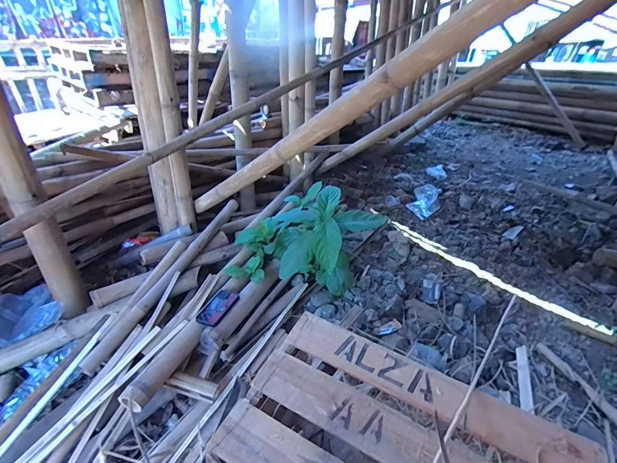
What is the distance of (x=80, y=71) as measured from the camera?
220.4cm

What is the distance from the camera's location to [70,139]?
1654 millimetres

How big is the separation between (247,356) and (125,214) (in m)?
0.888

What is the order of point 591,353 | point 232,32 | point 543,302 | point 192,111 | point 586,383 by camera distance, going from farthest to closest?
point 192,111 → point 232,32 → point 543,302 → point 591,353 → point 586,383

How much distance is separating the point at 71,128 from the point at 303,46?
1766 millimetres

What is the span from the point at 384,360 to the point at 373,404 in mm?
98

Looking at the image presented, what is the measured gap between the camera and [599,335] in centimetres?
122.8

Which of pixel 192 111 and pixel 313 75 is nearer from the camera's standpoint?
pixel 313 75

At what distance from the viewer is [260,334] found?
1193 mm

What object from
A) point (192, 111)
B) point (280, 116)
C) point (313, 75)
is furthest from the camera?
point (192, 111)

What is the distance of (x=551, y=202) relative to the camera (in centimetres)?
218.6

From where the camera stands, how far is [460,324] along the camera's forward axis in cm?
130.2

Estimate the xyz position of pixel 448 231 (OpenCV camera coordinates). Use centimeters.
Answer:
(76.9, 0.3, 181.8)

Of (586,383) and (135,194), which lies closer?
(586,383)

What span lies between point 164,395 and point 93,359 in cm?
24.3

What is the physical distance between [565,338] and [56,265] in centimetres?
187.1

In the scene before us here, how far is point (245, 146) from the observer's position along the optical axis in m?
1.709

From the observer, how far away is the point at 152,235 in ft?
5.063

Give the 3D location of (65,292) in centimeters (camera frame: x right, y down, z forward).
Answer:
(-89.5, 22.7, 119.2)

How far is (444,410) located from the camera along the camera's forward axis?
0.604 metres

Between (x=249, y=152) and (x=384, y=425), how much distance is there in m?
1.480

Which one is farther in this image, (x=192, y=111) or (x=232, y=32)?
(x=192, y=111)

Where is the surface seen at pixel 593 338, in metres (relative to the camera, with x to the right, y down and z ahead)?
(1.068, 0.402, 1.237)
